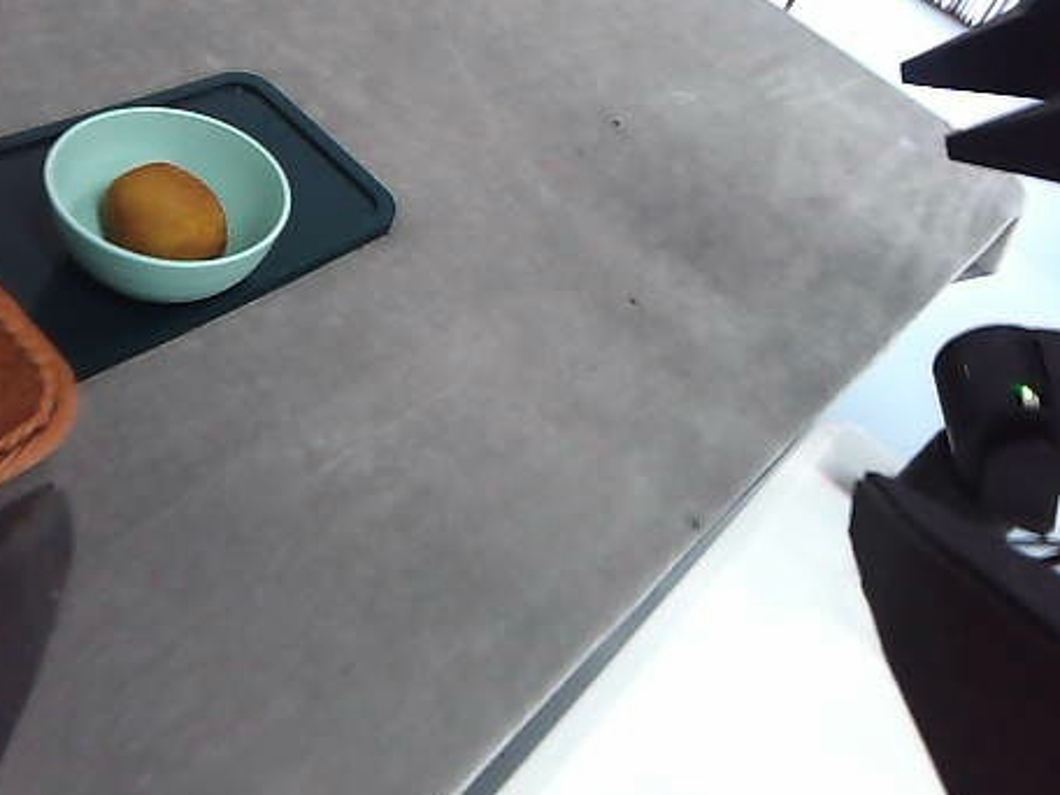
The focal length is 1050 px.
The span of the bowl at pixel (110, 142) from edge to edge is 0.120 m.
